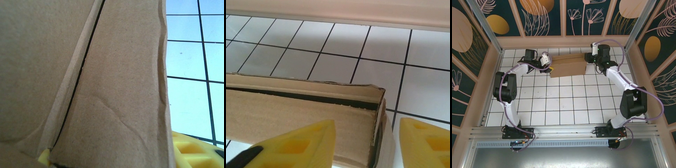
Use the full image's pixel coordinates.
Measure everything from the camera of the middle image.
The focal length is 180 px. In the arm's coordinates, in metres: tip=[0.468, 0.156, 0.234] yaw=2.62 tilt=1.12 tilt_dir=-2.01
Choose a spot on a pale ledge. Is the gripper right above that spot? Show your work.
Pale ledge: pixel (399, 3)
Spot straight below the gripper: (379, 149)
Gap right in the image ≈ 0.053 m
Gap up in the image ≈ 0.320 m
Image right, in the arm's axes = (cos(yaw), sin(yaw)) = (cos(2.62), sin(2.62)) = (-0.867, 0.498)
Image up, in the arm's axes = (-sin(yaw), cos(yaw)) = (-0.498, -0.867)
Move = gap right × image right + gap up × image up = 0.053 × (-0.867, 0.498) + 0.320 × (-0.498, -0.867) = (-0.205, -0.251) m
New position = tip + move = (0.468, 0.156) + (-0.205, -0.251) = (0.263, -0.095) m
Length of the move = √((-0.205)² + (-0.251)²) = 0.324 m
Lined up (within 0.02 m)? 0.324 ≥ 0.02, so no
